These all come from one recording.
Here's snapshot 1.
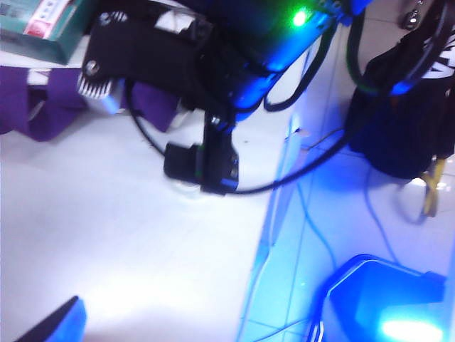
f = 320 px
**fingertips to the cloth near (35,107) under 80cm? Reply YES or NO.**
YES

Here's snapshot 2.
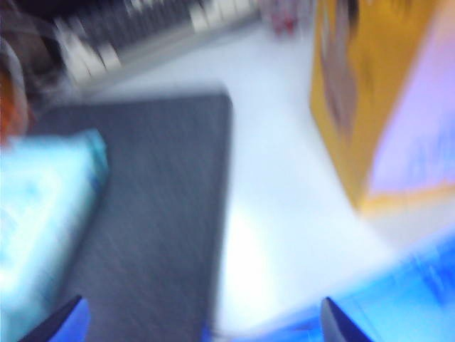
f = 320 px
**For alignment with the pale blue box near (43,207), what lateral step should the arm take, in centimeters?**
16.3cm left

